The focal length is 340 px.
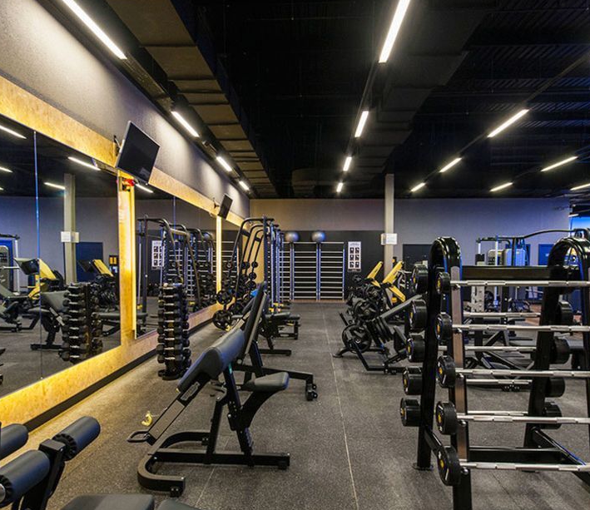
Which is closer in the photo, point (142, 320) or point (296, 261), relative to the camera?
point (142, 320)

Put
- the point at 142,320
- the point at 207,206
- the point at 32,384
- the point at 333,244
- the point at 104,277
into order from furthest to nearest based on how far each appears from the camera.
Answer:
the point at 333,244, the point at 207,206, the point at 142,320, the point at 104,277, the point at 32,384

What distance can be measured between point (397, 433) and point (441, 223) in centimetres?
1034

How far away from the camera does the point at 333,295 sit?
11356mm

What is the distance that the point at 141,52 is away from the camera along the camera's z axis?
3.84 m

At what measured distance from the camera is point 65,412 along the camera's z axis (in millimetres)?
2945

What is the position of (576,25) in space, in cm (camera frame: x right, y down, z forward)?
(375, -306, 452)

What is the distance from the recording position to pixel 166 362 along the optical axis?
10.2 ft

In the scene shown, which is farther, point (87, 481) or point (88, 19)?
point (88, 19)

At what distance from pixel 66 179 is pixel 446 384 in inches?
146

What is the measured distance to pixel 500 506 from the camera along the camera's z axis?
188 cm

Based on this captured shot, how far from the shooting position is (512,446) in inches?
97.6

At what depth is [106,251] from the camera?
13.2 ft

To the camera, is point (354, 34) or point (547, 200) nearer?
point (354, 34)

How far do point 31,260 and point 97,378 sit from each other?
134cm

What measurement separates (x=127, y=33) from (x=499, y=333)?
5464mm

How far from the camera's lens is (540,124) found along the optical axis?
7568mm

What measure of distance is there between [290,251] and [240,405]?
8853 millimetres

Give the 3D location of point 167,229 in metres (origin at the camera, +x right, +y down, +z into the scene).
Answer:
(-1.71, -0.35, 4.53)

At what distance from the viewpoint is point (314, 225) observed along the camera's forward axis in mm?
11642

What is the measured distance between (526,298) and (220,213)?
9.05m

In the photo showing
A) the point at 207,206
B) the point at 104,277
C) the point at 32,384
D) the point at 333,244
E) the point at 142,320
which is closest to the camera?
the point at 32,384

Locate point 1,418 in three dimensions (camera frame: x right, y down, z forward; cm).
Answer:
(-201, 112, 230)
